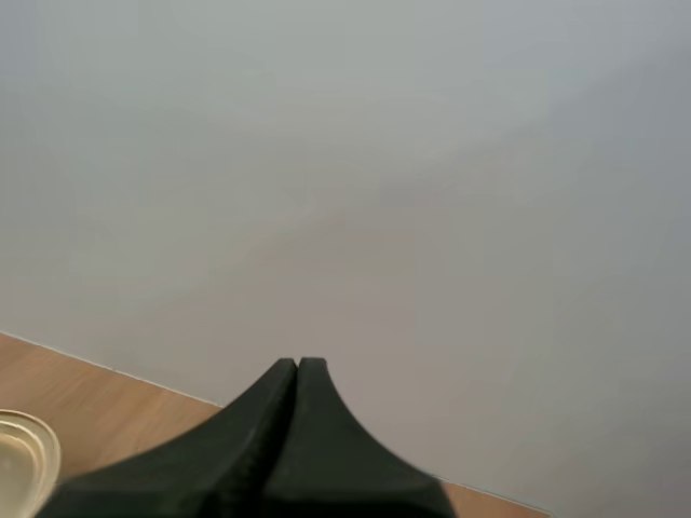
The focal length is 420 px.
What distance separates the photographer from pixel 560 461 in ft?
1.294

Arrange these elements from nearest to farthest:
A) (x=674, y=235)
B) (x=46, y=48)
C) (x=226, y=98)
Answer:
(x=674, y=235)
(x=226, y=98)
(x=46, y=48)

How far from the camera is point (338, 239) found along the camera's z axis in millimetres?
361

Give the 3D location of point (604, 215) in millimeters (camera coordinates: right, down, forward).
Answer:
(183, -34, 297)

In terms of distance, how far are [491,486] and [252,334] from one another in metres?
0.295

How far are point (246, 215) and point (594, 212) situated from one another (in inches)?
10.98

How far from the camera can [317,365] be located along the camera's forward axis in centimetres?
11.7

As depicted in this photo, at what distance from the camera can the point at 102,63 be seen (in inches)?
13.87

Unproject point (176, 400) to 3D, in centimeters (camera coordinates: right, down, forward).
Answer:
(-20.5, 16.4, 49.6)

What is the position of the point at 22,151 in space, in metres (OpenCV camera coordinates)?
(-0.327, -0.112, 0.415)

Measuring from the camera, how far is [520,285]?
334mm

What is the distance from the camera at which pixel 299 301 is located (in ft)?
1.312

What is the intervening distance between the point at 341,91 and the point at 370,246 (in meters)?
0.125

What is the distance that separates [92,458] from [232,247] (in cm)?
25.9

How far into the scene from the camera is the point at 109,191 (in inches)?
16.04

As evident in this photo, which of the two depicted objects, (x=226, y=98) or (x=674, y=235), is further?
(x=226, y=98)

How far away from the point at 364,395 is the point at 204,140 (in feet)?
0.939

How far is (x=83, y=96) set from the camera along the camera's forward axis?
37.1cm

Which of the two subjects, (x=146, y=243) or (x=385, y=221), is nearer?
(x=385, y=221)

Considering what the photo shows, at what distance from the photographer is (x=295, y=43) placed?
305 mm

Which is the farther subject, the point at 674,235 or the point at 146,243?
the point at 146,243

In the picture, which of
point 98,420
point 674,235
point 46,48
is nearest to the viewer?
point 674,235

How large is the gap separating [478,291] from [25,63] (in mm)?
447
